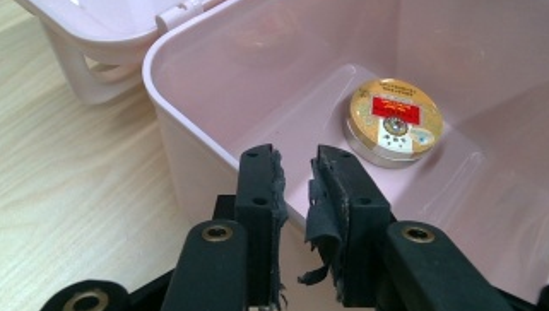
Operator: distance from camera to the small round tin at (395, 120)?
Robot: Approximately 27.3 cm.
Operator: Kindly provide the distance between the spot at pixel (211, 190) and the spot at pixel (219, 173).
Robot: Approximately 3.9 cm.
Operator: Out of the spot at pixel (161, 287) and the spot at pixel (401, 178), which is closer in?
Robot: The spot at pixel (161, 287).
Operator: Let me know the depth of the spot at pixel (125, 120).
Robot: Approximately 27.3 cm.
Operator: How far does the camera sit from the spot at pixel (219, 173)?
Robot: Approximately 12.0 cm.
